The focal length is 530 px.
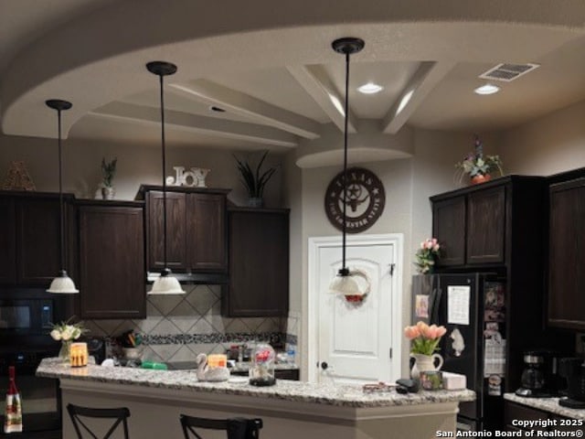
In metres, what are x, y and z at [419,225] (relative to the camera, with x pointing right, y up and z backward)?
(1.15, -0.05, -4.80)

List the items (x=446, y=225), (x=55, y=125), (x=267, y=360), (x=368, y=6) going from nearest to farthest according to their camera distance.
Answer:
(x=368, y=6)
(x=267, y=360)
(x=55, y=125)
(x=446, y=225)

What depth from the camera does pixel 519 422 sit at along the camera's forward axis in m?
3.63

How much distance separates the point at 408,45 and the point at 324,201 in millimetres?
2972

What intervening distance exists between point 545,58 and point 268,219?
3.04 m

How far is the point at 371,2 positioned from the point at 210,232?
3466 mm

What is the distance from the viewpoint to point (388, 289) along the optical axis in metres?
4.86

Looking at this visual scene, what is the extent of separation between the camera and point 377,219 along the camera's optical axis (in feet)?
16.2

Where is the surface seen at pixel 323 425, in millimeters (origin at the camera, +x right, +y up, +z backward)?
(154, -1039, -2662)

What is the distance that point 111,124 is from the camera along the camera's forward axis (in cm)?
470

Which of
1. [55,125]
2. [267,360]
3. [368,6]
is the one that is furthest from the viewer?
[55,125]

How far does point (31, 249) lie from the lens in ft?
14.8

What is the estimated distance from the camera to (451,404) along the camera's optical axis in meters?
2.66

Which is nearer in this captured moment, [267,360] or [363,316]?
[267,360]

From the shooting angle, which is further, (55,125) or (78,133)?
(78,133)

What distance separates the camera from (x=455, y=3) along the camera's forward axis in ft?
6.73

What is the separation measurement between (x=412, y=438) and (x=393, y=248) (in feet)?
7.77

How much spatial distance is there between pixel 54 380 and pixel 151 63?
297cm

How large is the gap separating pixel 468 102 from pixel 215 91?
195 centimetres

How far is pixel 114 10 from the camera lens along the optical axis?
251 cm

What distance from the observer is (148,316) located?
5.34 meters

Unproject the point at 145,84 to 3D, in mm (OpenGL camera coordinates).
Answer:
(-793, 729, -2855)

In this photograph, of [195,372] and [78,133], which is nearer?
[195,372]
